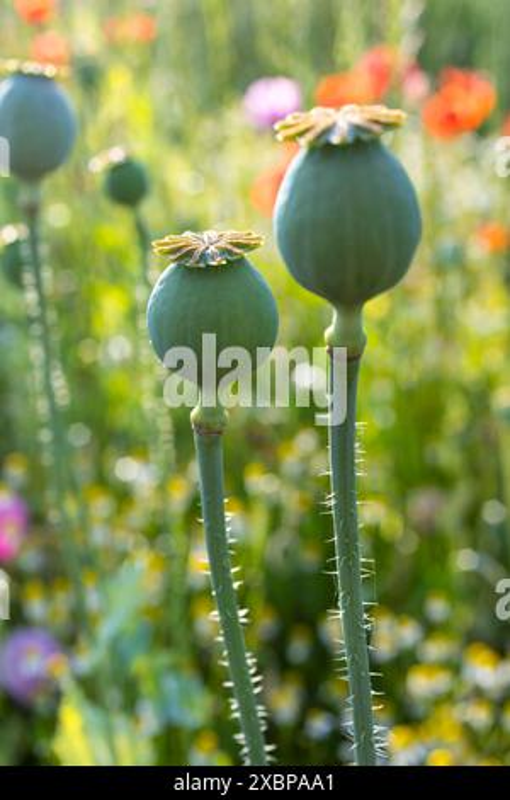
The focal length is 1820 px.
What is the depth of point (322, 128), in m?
0.485
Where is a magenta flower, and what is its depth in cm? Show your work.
Location: (271, 101)
Endpoints: (245, 111), (298, 87)
Size in pixels = √((298 − 245)² + (111 − 87)²) = 58 px
True size ≈ 4.1 cm
Distance from the camera = focal length × true size / size in pixels = 1820 × 4.1 / 58 = 128.7 cm
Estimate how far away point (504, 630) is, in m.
0.945
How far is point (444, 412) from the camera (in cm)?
107.2
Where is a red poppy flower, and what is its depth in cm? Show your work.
Location: (361, 79)
Endpoints: (318, 102), (400, 58)
Size in pixels = √((400 − 318)² + (102 − 58)²) = 93 px
True size ≈ 5.8 cm
Distance from the camera = focal length × true size / size in pixels = 1820 × 5.8 / 93 = 113.5 cm
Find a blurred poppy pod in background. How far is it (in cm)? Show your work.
Location: (121, 176)
Endpoints: (102, 154), (141, 200)
Size in pixels = √((141 − 102)² + (200 − 154)²) = 60 px
True size ≈ 2.6 cm
Distance from the camera = focal length × true size / size in pixels = 1820 × 2.6 / 60 = 78.9 cm
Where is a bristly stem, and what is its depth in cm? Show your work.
Location: (352, 557)
Endpoints: (339, 315), (362, 765)
Size in pixels = √((362 − 339)² + (765 − 315)²) = 451 px
True size ≈ 12.9 cm
Distance from the camera = focal length × true size / size in pixels = 1820 × 12.9 / 451 = 52.1 cm
